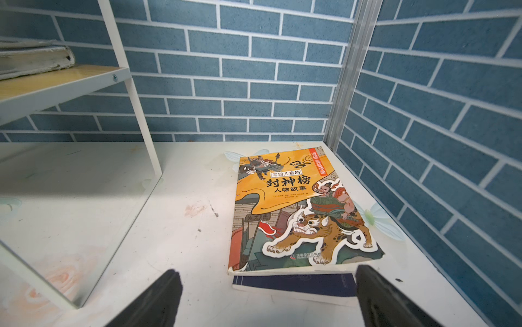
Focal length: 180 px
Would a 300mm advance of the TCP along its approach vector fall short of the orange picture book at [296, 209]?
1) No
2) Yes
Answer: 1) No
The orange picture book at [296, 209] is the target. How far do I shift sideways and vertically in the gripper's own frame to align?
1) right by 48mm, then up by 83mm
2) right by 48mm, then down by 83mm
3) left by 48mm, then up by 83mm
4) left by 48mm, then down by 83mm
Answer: 2) right by 48mm, then down by 83mm
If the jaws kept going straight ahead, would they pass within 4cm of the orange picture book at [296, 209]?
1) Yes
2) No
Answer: 2) No
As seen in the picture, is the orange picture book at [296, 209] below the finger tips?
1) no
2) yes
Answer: 1) no
